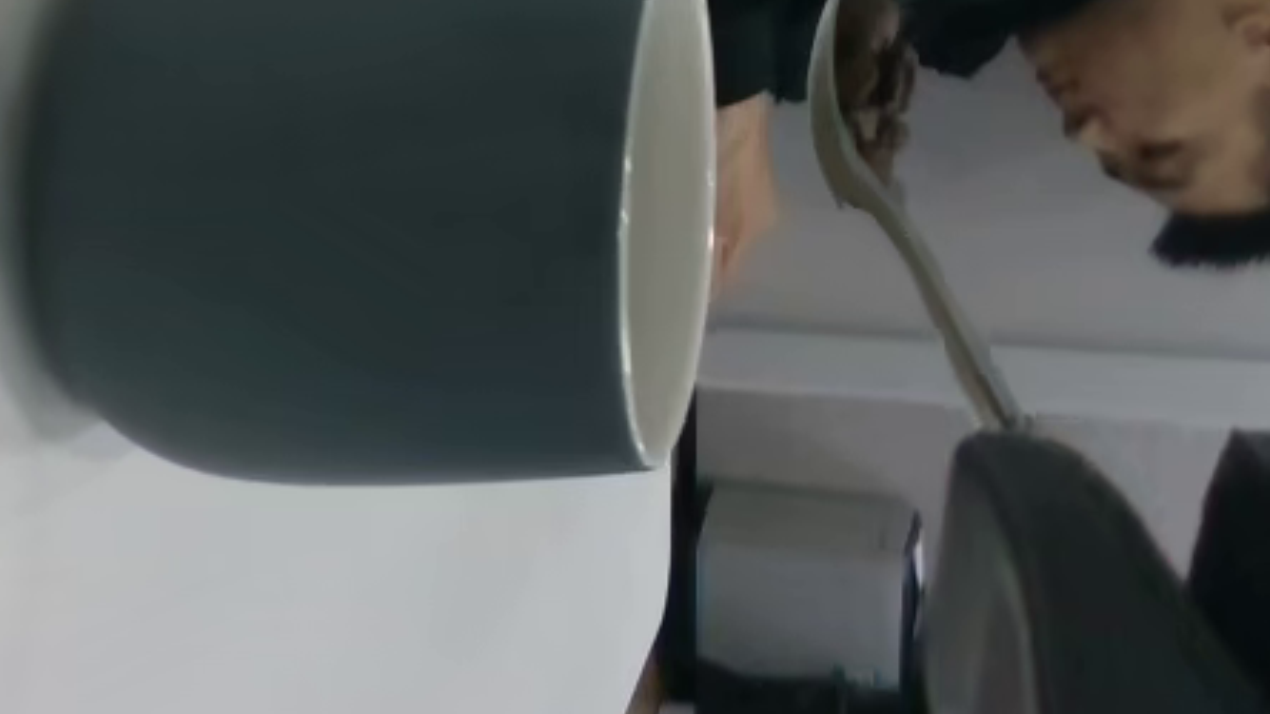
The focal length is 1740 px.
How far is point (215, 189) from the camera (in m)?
0.234
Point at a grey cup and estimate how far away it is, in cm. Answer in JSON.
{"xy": [358, 175], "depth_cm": 22.8}
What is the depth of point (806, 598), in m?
2.853
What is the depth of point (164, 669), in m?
0.307
